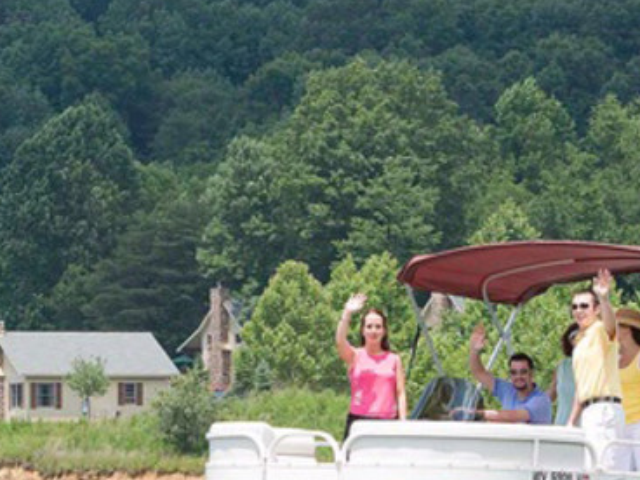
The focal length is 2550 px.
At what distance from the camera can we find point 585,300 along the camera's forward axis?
22.6 meters

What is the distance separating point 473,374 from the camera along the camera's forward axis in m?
24.4

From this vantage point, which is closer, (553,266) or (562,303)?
(553,266)

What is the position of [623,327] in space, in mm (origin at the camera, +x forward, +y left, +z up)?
(23404, -2775, -803)

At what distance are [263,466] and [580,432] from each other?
280cm

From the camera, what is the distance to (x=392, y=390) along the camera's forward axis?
23199 millimetres

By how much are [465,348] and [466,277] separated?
50.9m

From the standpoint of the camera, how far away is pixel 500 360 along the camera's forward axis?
3285 centimetres

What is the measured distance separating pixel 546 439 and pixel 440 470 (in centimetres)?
101

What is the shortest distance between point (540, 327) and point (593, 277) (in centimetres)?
4960

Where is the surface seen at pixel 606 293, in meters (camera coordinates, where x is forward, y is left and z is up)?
(22.14, -2.48, -0.46)

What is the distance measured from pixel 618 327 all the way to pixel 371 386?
2313 mm

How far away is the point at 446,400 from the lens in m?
24.1

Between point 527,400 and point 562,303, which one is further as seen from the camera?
point 562,303

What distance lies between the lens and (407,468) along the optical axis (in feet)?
71.9

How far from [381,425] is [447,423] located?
0.57m

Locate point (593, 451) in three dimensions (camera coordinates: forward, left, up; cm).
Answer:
(2260, -242, -187)

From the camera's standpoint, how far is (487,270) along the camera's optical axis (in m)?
25.5

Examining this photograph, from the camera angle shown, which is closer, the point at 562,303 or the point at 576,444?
the point at 576,444

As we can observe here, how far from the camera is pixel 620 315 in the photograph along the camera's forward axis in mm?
23355

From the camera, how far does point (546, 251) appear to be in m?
24.5
